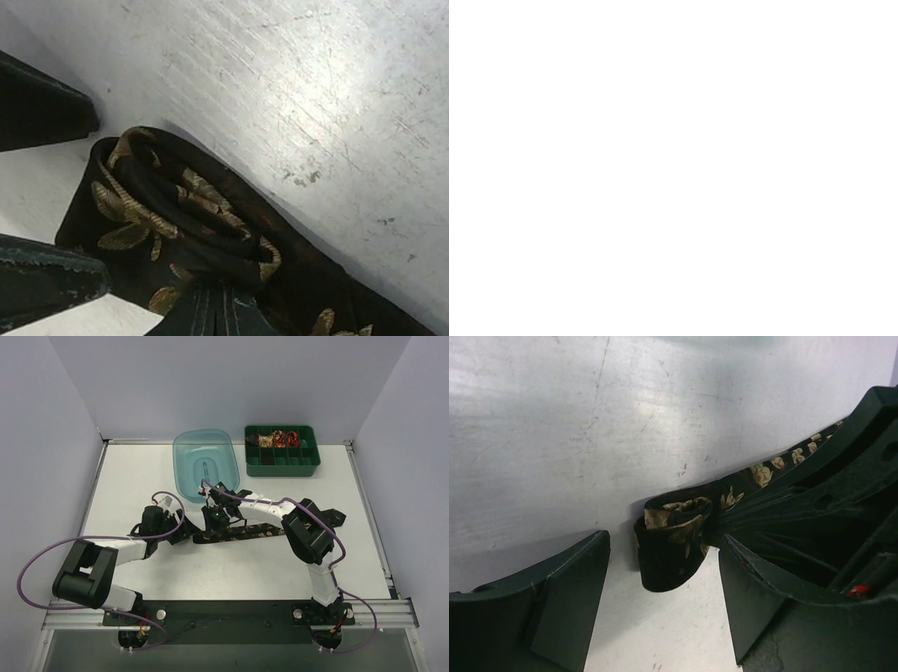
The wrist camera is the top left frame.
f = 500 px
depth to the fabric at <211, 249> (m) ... 0.14
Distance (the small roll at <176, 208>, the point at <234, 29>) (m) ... 0.05
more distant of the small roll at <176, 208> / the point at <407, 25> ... small roll at <176, 208>
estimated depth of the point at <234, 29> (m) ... 0.14
